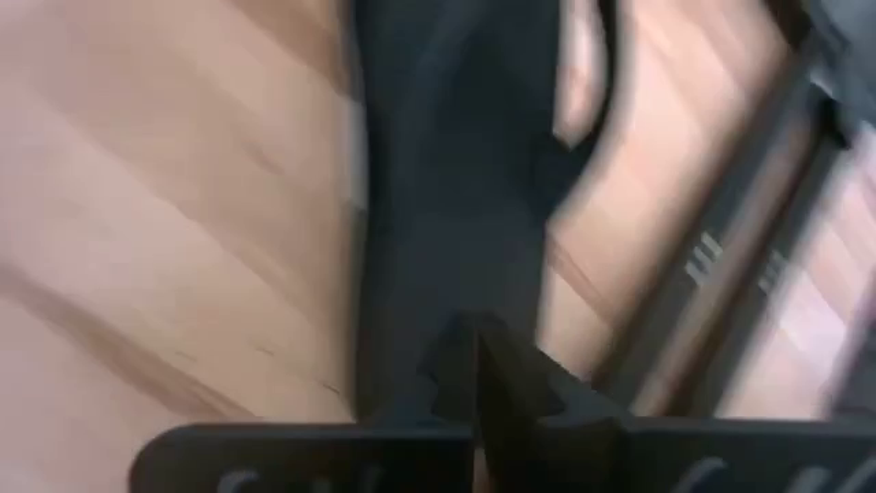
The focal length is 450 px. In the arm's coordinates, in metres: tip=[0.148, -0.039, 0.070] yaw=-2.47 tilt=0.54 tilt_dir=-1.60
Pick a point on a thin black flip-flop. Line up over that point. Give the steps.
Thin black flip-flop: pixel (472, 169)
Where the gripper would land: (391, 301)
Gap right in the picture ≈ 0.037 m
Gap up in the picture ≈ 0.058 m
Picture right, in the arm's axes = (cos(yaw), sin(yaw)) = (cos(-2.47), sin(-2.47)) = (-0.783, -0.622)
Picture up, in the arm's axes = (-sin(yaw), cos(yaw)) = (0.622, -0.783)
Move = gap right × picture right + gap up × picture up = 0.037 × (-0.783, -0.622) + 0.058 × (0.622, -0.783) = (0.007, -0.068) m
Goal = tip + move = (0.148, -0.039) + (0.007, -0.068) = (0.155, -0.107) m
Length of the move = √(0.007² + (-0.068)²) = 0.068 m
Lined up before the move (within 0.02 m)? 0.068 ≥ 0.02, so no
